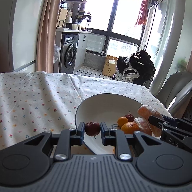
1. Is the distance from the camera to the surface at (94, 121) greater than the distance to the small dark red fruit @ (92, 128)?
Yep
2. Could you estimate how far the surface at (134, 21) is from the camera?
204.6cm
3. Guess how far the peeled orange segment @ (143, 127) is from the lens.
21.7cm
4. What's the distance to the grey chair @ (179, 90) from the camera position?
85.0cm
5. From the camera's point of view, is the white plate @ (103, 103) or the surface at (19, 174) farther away?
The white plate @ (103, 103)
6. Roughly how far is the surface at (82, 48) from the white flowered cloth @ (27, 96) in the actual scene?
225.5cm
7. I want to know how far the white flowered cloth @ (27, 96) is from the camera.
27.7cm
